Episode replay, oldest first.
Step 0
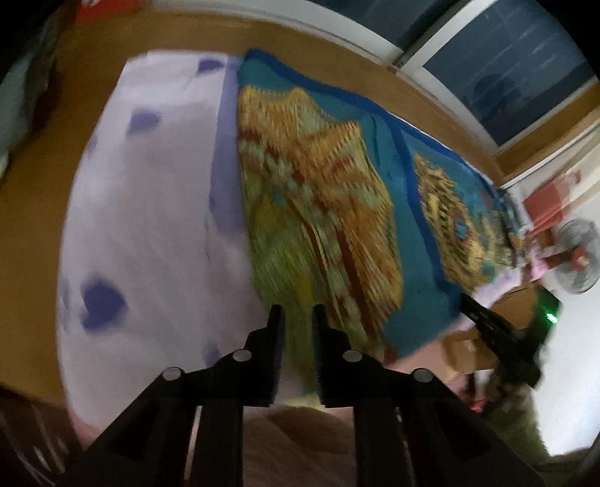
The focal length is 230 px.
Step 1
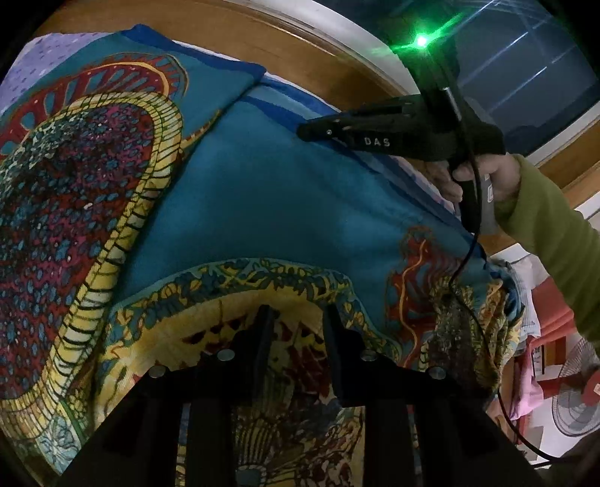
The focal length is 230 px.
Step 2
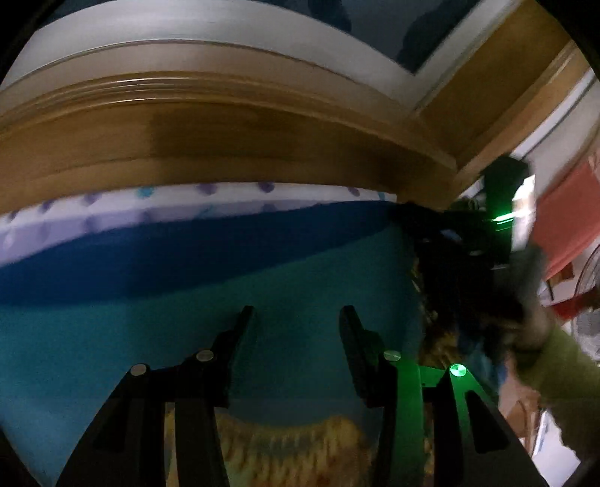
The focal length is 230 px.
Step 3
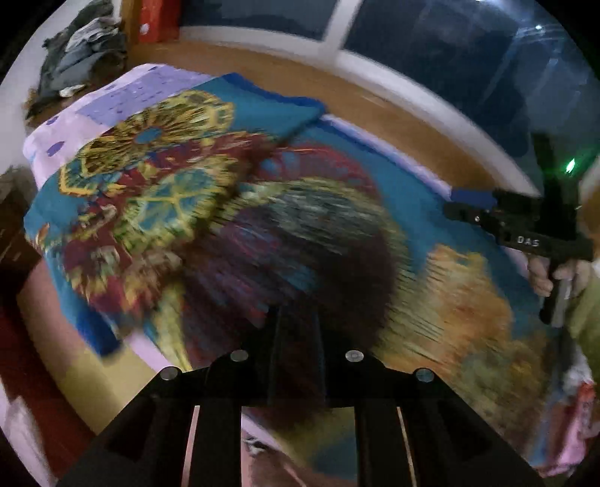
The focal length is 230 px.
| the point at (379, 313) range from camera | 17.8 centimeters |
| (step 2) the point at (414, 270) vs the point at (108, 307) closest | the point at (108, 307) |
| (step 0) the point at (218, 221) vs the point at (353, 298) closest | the point at (218, 221) |
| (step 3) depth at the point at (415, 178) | 31.6 centimeters |
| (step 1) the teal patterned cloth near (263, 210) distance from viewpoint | 16.7 centimeters |
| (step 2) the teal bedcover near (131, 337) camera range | 11.4 centimeters |
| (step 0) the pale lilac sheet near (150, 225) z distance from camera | 14.1 centimeters |
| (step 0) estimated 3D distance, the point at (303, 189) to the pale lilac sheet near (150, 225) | 13.5 centimeters |
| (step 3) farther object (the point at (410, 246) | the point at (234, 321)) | the point at (410, 246) |
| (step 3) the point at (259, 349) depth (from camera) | 8.5 centimeters |
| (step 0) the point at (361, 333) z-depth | 18.1 centimeters |
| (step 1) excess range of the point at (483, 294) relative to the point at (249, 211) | 12.1 centimeters |
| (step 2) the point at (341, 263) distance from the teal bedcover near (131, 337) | 16.9 centimeters |
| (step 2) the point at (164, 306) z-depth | 13.0 centimeters |
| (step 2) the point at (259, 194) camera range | 16.2 centimeters |
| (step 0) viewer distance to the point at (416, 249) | 25.6 centimeters |
